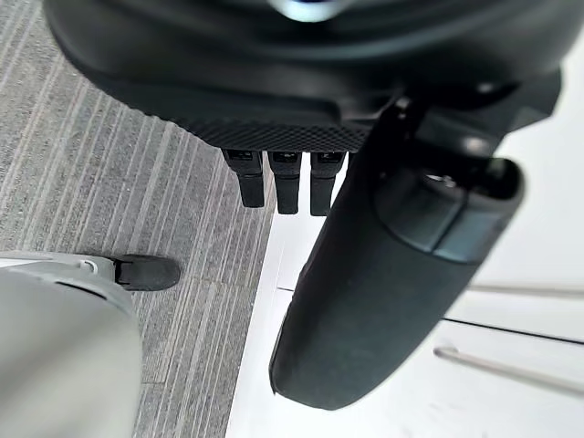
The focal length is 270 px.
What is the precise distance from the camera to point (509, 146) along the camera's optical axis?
254 millimetres

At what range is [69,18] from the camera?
0.040m

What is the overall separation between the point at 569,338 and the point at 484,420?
0.092 metres

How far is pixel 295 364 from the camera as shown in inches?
2.54

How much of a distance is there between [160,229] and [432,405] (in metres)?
0.539

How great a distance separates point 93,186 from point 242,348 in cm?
44.8

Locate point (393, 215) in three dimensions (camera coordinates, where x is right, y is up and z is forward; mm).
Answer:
(14, 2, 43)

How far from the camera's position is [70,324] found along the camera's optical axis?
0.420 feet

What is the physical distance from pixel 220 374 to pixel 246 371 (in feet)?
0.198

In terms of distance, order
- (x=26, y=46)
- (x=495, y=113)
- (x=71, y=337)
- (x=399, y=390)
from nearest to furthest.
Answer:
1. (x=495, y=113)
2. (x=71, y=337)
3. (x=399, y=390)
4. (x=26, y=46)

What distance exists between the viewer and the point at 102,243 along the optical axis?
0.505 meters

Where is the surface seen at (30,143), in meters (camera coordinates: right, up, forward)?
(-0.473, 0.150, 0.461)

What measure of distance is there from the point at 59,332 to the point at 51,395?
1.13 inches

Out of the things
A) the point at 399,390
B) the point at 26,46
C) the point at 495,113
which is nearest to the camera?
the point at 495,113

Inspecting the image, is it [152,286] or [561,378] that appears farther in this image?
[152,286]

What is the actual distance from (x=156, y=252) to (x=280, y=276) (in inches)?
10.06

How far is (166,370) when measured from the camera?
546 millimetres

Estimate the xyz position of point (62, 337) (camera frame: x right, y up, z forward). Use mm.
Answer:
(-107, -47, 118)

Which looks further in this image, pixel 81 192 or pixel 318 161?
pixel 81 192

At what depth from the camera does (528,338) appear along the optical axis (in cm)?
20.8

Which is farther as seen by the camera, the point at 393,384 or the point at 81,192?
the point at 81,192

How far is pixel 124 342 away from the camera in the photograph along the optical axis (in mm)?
153

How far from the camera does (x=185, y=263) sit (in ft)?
1.891
